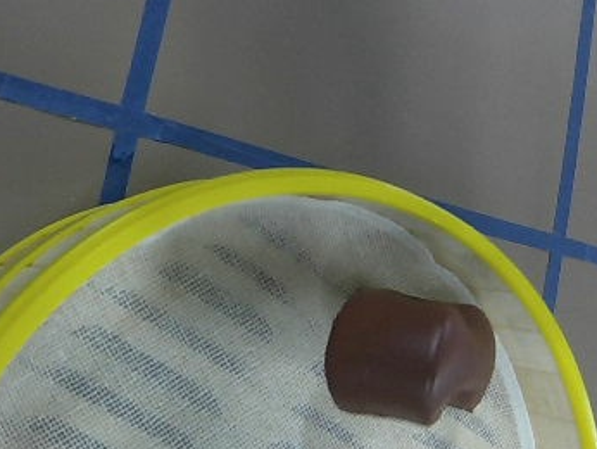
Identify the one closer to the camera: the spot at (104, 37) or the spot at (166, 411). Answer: the spot at (166, 411)
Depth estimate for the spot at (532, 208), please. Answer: 42.7 centimeters
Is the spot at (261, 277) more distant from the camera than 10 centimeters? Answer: yes
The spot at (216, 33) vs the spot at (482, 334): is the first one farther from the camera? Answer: yes
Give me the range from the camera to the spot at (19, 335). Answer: 18.7 centimeters
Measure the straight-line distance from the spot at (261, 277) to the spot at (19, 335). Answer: 8.1 centimeters
